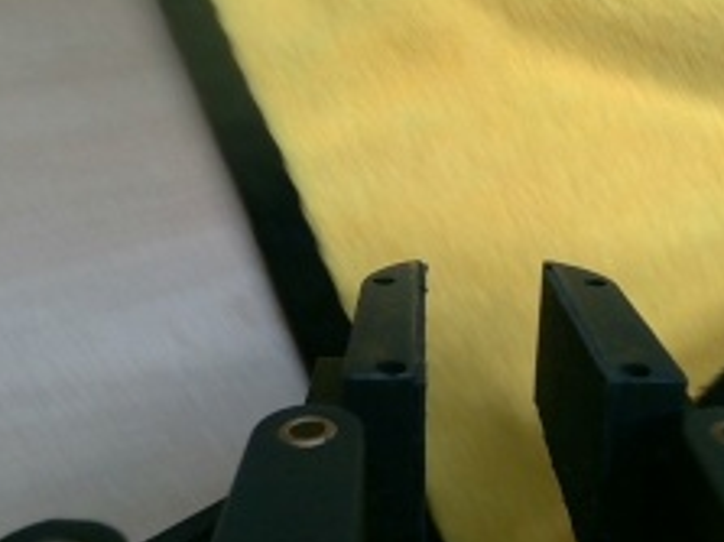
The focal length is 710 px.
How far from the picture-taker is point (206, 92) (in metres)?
0.142

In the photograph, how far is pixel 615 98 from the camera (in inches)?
6.04

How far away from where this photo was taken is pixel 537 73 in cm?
15.1

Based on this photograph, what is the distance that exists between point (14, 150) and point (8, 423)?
51 mm

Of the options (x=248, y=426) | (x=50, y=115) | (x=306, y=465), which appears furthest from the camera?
(x=50, y=115)

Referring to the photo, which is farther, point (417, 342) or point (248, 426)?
point (248, 426)

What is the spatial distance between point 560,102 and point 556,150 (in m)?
0.015

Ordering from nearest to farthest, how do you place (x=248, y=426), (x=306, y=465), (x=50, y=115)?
(x=306, y=465) < (x=248, y=426) < (x=50, y=115)

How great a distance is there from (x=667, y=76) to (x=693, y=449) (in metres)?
0.121

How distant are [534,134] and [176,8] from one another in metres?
0.080

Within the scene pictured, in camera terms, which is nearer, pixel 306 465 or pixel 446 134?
pixel 306 465

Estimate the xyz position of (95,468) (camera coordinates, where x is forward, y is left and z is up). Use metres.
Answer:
(0.109, 0.040, -0.030)

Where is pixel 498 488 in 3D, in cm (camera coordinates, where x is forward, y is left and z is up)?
(9.8, -1.9, -3.1)

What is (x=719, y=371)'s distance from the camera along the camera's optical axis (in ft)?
0.382

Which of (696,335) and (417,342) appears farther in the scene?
(696,335)

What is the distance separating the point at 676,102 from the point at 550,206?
0.175 ft

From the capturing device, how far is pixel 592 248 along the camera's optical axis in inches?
5.02

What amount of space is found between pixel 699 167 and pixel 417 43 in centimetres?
6.6

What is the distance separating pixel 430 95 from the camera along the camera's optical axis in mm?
138

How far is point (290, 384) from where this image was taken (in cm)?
11.7

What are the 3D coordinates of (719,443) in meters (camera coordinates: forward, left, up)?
(0.064, -0.034, -0.016)

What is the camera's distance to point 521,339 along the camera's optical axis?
11.4 centimetres

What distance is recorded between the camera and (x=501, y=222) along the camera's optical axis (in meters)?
0.125
